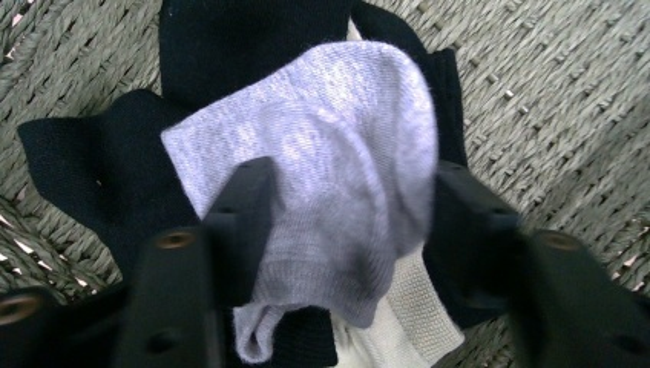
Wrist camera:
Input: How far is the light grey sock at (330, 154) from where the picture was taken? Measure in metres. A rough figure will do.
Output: ~0.10 metres
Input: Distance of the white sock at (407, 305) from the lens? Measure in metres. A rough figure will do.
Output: ~0.13 metres
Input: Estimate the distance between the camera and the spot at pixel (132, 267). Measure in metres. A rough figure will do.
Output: ~0.11 metres
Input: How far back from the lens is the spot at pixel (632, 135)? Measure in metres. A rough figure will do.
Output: ~0.14 metres
